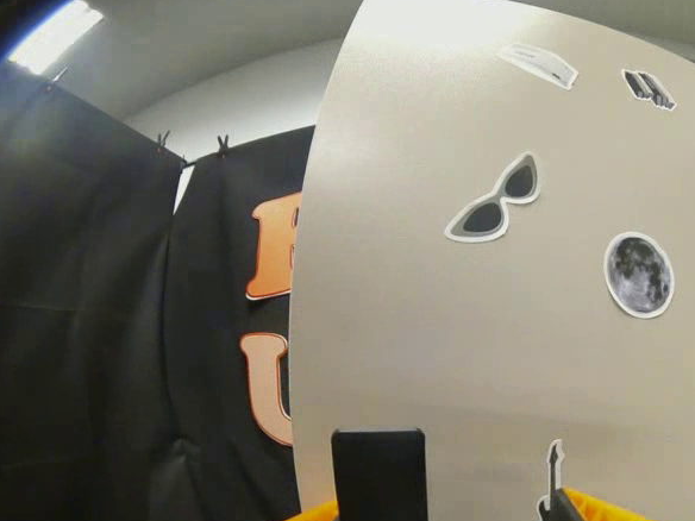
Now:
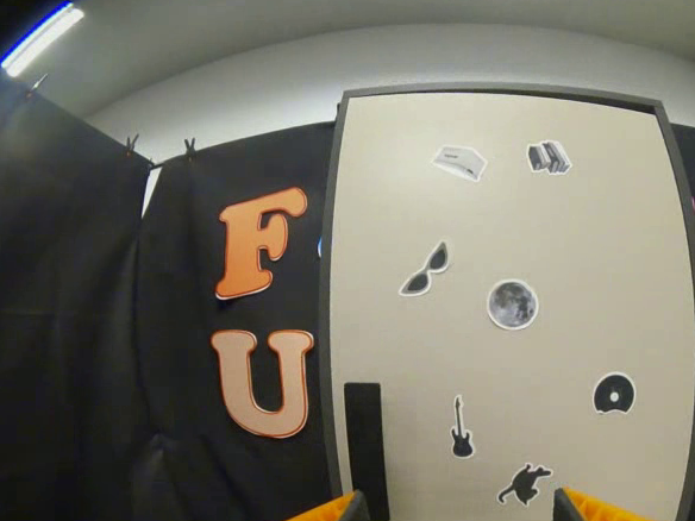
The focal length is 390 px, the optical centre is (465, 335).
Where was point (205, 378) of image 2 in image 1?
[232, 382]
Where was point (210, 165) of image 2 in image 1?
[243, 162]
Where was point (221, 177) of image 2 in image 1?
[255, 174]
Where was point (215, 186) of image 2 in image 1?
[249, 182]
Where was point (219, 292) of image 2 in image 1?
[250, 291]
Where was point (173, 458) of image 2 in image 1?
[192, 467]
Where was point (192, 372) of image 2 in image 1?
[219, 376]
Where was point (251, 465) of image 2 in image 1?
[277, 474]
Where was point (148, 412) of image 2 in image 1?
[169, 416]
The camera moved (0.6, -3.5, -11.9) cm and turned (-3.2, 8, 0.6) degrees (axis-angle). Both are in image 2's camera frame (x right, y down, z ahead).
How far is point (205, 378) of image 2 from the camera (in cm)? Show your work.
Same point in image 1: (232, 382)
Lens distortion: too large to triangulate
Estimated depth ~ 89.7 cm
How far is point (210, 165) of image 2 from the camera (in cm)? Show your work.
Same point in image 1: (243, 162)
Lens distortion: too large to triangulate
Estimated depth ~ 89.7 cm
